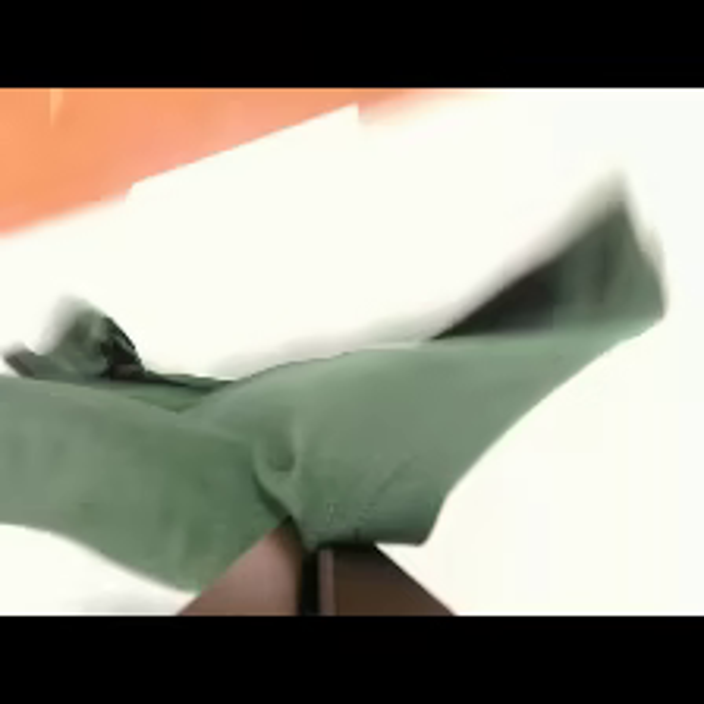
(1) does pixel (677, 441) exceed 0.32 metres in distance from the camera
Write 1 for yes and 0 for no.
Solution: 1
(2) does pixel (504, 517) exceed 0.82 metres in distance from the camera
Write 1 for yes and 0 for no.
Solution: 0
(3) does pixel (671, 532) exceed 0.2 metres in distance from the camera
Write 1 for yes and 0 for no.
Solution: 1
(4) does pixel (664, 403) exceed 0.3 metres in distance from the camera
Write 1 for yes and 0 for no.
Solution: 1
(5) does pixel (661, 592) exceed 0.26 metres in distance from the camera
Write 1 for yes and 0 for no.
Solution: 1
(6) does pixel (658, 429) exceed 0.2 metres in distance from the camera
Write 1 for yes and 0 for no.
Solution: 1
